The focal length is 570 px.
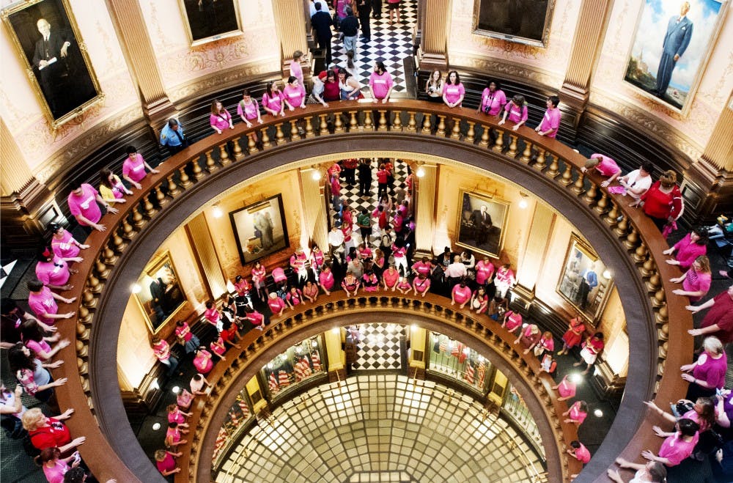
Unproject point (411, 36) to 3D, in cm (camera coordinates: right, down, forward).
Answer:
(138, -626, 1753)

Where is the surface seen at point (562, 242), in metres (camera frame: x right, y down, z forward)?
(4.27, 0.03, 12.51)

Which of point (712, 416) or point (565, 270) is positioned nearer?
point (712, 416)

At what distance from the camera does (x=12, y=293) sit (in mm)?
8820

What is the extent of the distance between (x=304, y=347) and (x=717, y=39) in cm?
1175

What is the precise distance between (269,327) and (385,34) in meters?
9.72

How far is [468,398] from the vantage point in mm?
16141

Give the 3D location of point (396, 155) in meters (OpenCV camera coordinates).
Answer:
(0.61, -1.78, 11.90)

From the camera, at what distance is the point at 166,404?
41.5 feet

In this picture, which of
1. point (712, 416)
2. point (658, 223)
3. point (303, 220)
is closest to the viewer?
point (712, 416)

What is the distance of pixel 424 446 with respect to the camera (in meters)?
15.3

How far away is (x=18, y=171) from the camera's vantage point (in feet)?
29.8

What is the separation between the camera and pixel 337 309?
14500 mm

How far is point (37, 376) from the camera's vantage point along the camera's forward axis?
707 cm

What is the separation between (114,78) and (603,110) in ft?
30.9

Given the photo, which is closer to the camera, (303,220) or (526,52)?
(526,52)

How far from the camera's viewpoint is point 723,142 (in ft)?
29.3

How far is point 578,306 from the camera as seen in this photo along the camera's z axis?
12.8m

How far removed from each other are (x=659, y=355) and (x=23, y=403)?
8463mm

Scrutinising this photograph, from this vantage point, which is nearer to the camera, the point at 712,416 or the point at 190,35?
the point at 712,416

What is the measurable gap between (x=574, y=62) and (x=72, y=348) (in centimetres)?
1004

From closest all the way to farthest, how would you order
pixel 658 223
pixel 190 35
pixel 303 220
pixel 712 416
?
pixel 712 416 < pixel 658 223 < pixel 190 35 < pixel 303 220

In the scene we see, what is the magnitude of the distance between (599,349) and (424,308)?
418cm
